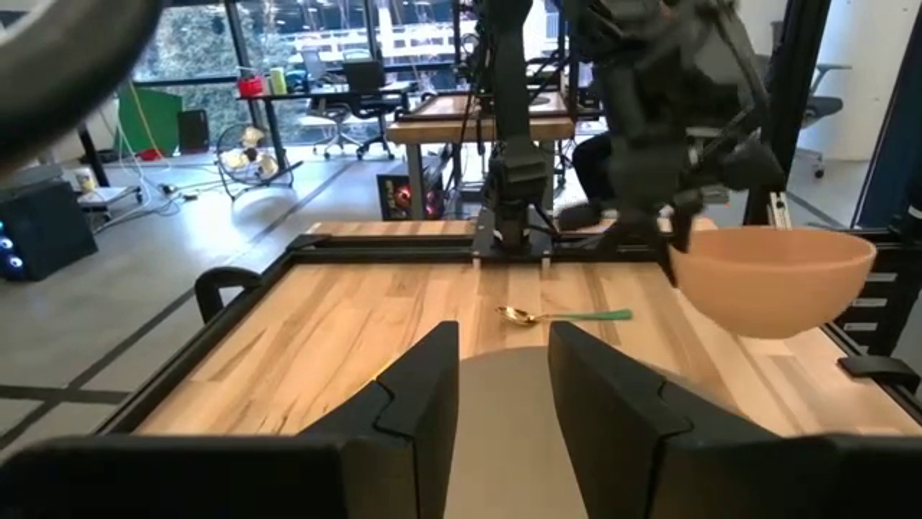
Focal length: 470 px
(1) Figure out the distance from the fingertips to the bowl located at (770, 277). In centimeters, please. Answer in JSON.
Solution: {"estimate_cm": 33.8}
